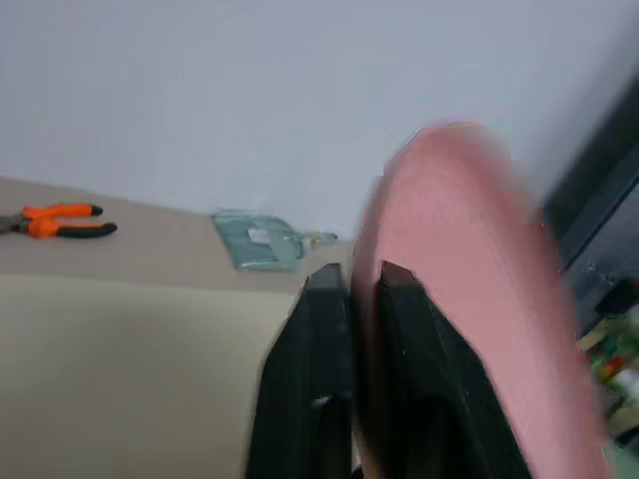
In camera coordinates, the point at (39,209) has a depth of 46 cm.
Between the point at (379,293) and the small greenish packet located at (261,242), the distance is 55 cm.
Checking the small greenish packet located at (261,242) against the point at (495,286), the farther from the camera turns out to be the small greenish packet located at (261,242).
